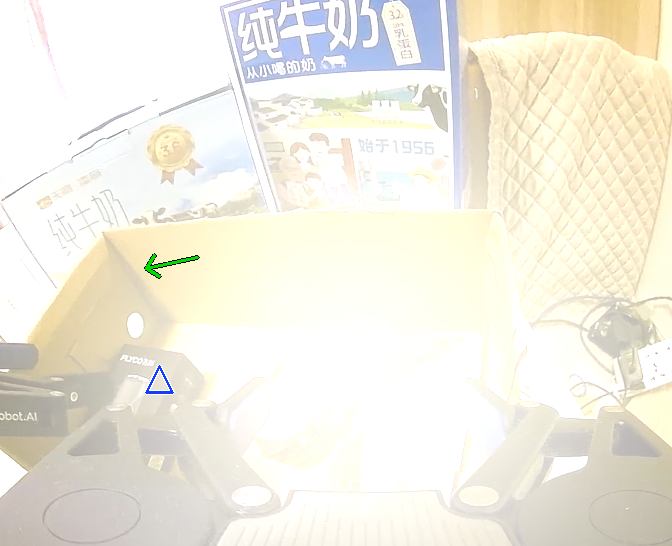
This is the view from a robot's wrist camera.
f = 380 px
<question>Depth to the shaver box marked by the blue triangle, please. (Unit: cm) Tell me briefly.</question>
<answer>About 28.6 centimeters from the camera.</answer>
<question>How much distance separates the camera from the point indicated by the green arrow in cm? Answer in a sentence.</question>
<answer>It's roughly 33.5 centimeters from the lens.</answer>
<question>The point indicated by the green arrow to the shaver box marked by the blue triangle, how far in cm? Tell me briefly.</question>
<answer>~10.8 centimeters</answer>
